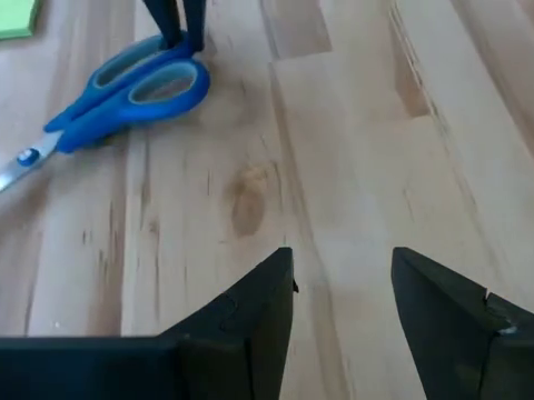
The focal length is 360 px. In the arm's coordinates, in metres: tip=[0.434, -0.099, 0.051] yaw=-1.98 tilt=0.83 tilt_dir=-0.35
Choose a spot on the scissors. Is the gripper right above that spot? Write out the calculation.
Scissors: at (127, 91)
Where the gripper would land: (348, 307)
Gap right in the picture ≈ -0.123 m
Gap up in the picture ≈ 0.120 m
Picture right, in the arm's axes = (cos(yaw), sin(yaw)) = (cos(-1.98), sin(-1.98)) = (-0.398, -0.917)
Picture up, in the arm's axes = (-sin(yaw), cos(yaw)) = (0.917, -0.398)
Move = gap right · picture right + gap up · picture up = -0.123 · (-0.398, -0.917) + 0.120 · (0.917, -0.398) = (0.159, 0.065) m
New position = tip + move = (0.434, -0.099) + (0.159, 0.065) = (0.593, -0.034) m
Distance to move = √(0.159² + 0.065²) = 0.172 m
Lined up (within 0.02 m)? 0.172 ≥ 0.02, so no
